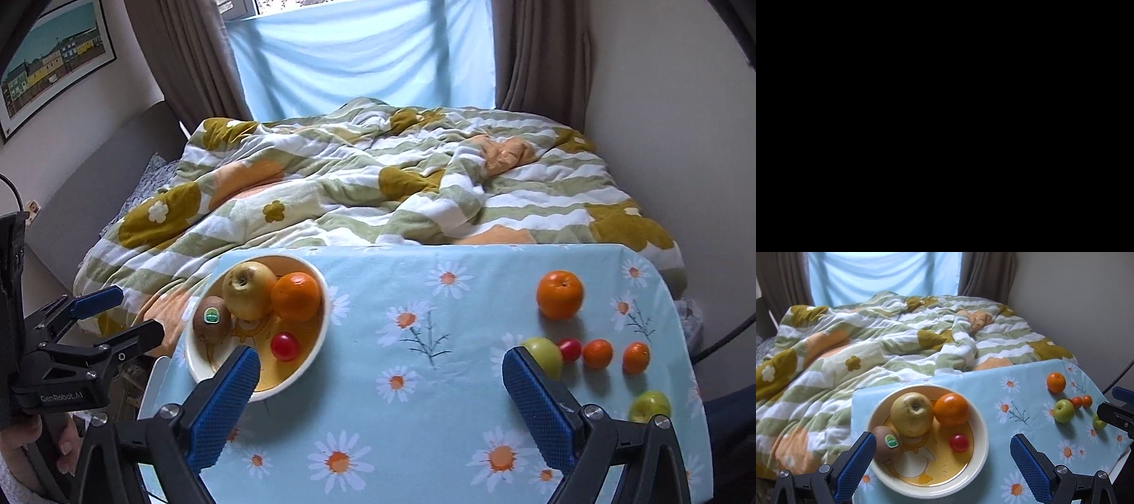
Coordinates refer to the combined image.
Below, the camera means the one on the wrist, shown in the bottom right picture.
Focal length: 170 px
**Question:** Which of the kiwi at (886, 447) or the cream bowl at (980, 429) is the shorter distance from the camera?
**Answer:** The kiwi

**Question:** What's the minimum gripper opening that fits around the red tomato at (959, 442)?
**Answer:** 0.030 m

**Question:** What is the direct line distance between the kiwi at (886, 447) and the cream bowl at (980, 429)?
**Answer:** 0.152 m

**Question:** What is the Euclidean distance between the red tomato at (959, 442) and the yellow apple at (913, 415)?
**Answer:** 0.082 m

